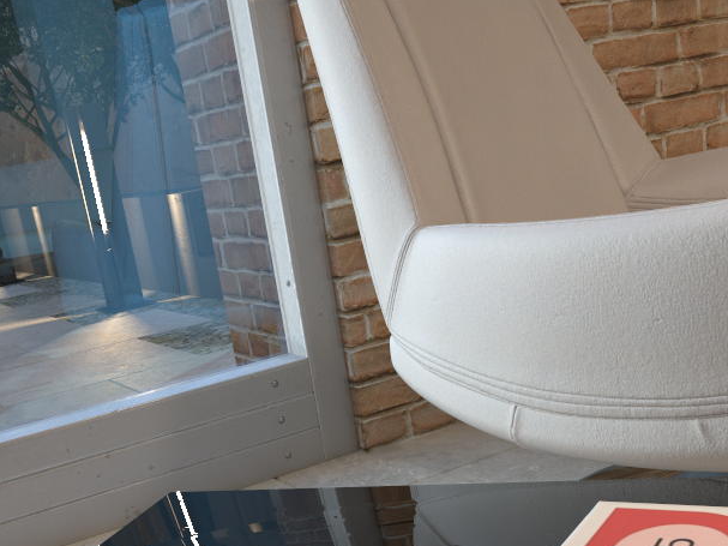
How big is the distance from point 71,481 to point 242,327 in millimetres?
477

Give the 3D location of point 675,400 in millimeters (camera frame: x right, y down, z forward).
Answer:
(321, 130, 1093)

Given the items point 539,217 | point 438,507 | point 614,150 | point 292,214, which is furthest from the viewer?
point 292,214

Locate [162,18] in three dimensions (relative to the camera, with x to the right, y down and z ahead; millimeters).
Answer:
(-373, -455, 2064)

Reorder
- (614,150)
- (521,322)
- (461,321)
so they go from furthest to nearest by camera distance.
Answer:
(614,150), (461,321), (521,322)

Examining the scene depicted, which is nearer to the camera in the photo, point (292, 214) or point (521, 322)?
point (521, 322)

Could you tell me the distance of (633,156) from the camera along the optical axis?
1.95 meters

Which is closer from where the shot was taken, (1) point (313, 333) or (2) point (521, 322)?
(2) point (521, 322)

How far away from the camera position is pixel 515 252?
1.26 metres

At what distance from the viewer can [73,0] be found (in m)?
1.98

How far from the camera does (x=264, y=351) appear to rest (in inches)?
86.1

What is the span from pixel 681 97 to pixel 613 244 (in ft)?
5.18

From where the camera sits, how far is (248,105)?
7.07 ft

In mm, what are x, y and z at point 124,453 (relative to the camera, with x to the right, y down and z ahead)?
(-460, 337, 1970)

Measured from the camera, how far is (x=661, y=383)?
1.10m

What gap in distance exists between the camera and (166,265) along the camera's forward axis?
2074mm

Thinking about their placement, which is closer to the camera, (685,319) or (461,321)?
(685,319)

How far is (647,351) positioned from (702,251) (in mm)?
117

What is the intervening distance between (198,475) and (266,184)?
0.60 meters

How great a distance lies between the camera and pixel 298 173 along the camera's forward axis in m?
2.15

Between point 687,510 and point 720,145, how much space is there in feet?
7.14

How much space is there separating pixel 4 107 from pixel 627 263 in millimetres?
1235

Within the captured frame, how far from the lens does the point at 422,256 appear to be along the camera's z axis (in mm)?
1480
